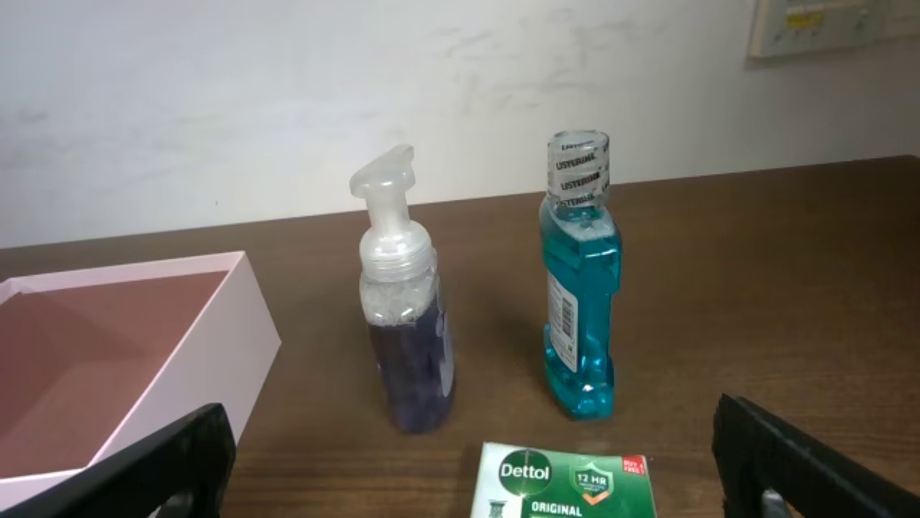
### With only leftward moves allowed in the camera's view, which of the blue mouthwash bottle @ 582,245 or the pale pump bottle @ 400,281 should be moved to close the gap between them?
The blue mouthwash bottle.

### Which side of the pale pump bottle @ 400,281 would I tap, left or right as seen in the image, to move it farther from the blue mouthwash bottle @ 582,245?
Right.

